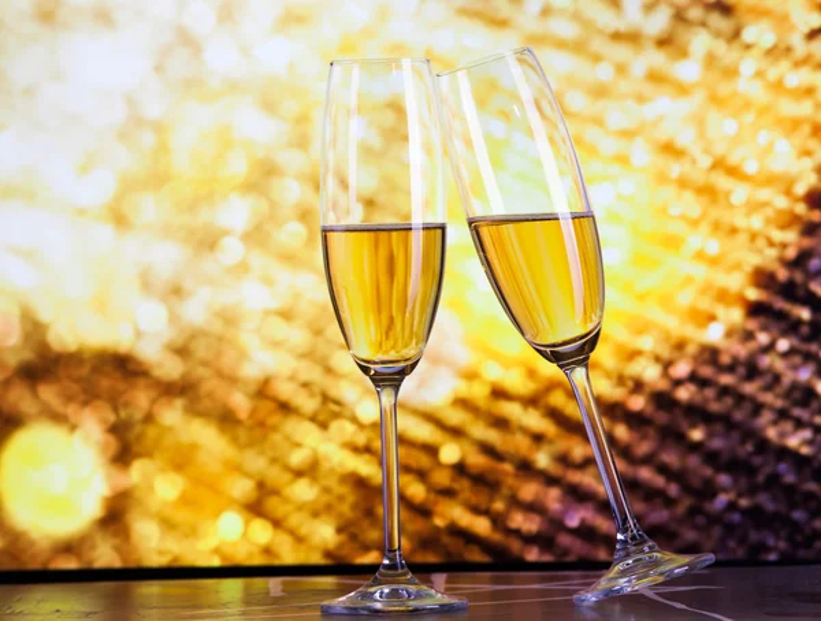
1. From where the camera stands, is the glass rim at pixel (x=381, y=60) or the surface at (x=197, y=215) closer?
The glass rim at pixel (x=381, y=60).
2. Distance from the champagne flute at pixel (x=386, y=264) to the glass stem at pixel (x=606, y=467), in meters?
Just about 0.132 meters.
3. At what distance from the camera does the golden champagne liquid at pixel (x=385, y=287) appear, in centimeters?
I'd say 77.5 centimeters.
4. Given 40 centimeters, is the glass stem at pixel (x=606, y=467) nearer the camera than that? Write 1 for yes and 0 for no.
0
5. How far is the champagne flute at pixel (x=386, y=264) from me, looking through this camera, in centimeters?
It's about 77.5 centimeters away.
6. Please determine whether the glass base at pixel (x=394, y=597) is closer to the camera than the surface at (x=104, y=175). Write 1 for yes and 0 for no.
1
